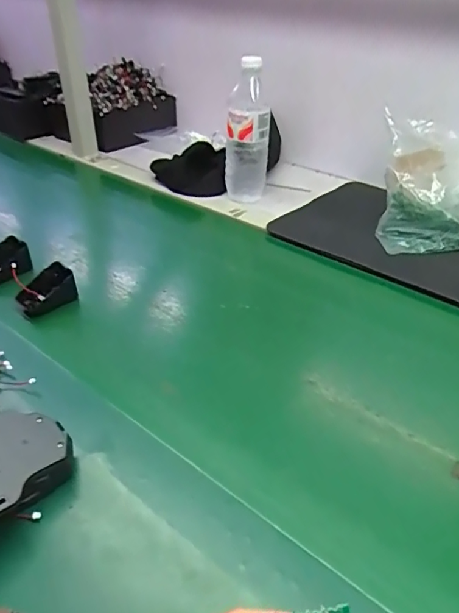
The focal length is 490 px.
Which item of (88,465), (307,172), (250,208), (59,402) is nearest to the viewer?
(88,465)

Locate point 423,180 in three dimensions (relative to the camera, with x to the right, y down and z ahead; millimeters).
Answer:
(292, -190, 738)

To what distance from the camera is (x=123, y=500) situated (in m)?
0.388

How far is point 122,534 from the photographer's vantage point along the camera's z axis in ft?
1.204

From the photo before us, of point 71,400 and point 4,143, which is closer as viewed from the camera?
point 71,400

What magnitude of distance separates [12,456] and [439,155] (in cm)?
72.3

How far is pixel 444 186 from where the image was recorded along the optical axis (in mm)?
734

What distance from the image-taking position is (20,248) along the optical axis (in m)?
0.636

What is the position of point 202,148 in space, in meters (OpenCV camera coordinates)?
(-0.052, -0.306, 0.949)

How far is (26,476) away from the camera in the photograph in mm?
357

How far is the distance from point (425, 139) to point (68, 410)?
27.00 inches

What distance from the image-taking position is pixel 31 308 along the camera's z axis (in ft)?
1.922

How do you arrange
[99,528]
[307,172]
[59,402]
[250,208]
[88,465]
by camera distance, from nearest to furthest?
[99,528]
[88,465]
[59,402]
[250,208]
[307,172]

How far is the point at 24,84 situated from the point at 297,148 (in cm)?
68.2

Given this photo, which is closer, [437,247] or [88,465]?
[88,465]

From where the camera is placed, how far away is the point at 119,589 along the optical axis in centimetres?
33.4

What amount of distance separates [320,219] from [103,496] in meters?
0.578

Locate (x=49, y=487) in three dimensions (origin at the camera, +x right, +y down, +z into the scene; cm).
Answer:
(-13.8, 13.9, 37.7)

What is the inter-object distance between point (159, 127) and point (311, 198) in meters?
0.541

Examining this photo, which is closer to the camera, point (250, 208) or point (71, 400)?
point (71, 400)

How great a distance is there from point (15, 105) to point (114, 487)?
1024 mm

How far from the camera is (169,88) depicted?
1338 millimetres

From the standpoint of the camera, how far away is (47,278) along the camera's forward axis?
59.3cm
